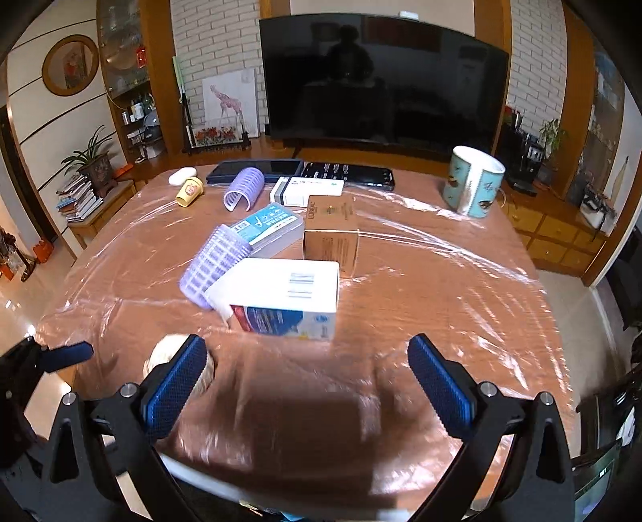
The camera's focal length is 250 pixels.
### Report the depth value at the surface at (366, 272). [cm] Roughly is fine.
24 centimetres.

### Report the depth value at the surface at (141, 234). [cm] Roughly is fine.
31 centimetres.

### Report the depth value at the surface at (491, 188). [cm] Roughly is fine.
26 centimetres.

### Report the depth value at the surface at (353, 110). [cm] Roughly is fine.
102 centimetres.

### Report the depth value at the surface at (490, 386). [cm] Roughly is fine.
6 centimetres.

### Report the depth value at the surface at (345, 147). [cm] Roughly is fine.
125 centimetres.

